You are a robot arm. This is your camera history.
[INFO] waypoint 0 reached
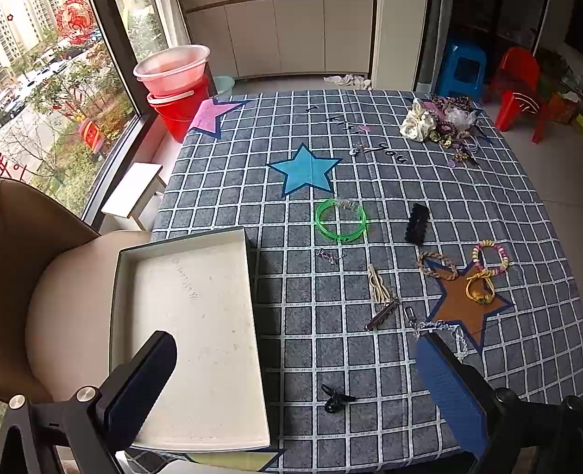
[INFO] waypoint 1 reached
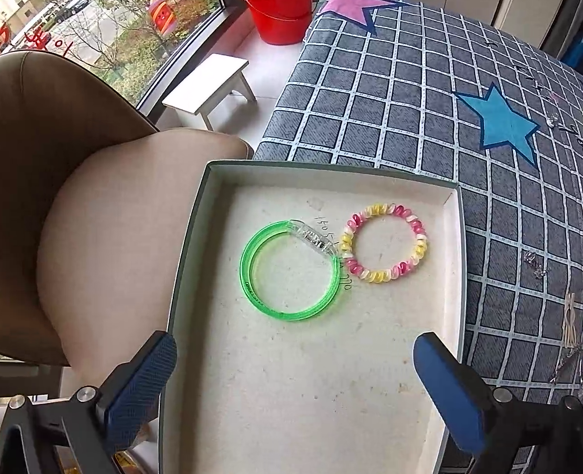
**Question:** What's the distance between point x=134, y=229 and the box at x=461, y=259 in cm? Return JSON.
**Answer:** {"estimate_cm": 42.8}

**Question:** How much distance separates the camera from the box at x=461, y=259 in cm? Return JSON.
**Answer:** {"estimate_cm": 18.2}

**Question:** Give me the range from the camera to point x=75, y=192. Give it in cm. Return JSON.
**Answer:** {"estimate_cm": 44.6}

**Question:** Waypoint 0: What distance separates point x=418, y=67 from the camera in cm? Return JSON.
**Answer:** {"estimate_cm": 143.5}

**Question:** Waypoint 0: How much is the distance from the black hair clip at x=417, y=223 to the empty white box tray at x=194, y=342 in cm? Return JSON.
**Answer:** {"estimate_cm": 37.1}

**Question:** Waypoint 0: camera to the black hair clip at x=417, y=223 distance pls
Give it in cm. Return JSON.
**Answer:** {"estimate_cm": 41.8}

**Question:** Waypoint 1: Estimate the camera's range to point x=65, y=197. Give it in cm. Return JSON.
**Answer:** {"estimate_cm": 44.7}

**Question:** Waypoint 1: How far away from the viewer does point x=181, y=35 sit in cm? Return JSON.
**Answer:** {"estimate_cm": 91.2}

